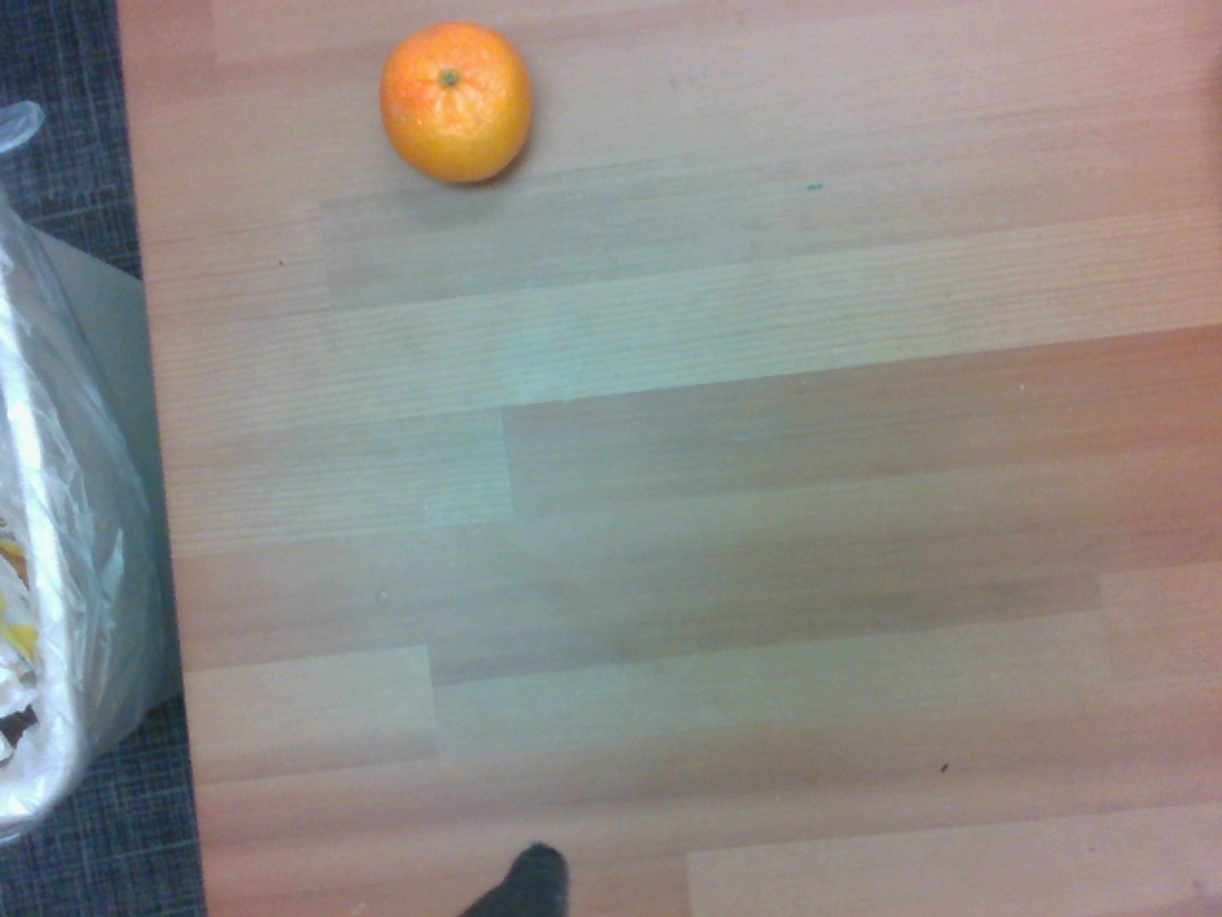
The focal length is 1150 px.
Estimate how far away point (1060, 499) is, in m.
0.430
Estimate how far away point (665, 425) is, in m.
0.433
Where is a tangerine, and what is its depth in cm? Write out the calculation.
Location: (455, 100)
Edge pixels: (380, 102), (529, 102)
Size in the image = 529 - 380 = 149 px
Physical size ≈ 5.3 cm
Distance = focal length × physical size / size in the image = 1150 × 5.3 / 149 = 40.9 cm
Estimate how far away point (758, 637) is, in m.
0.430
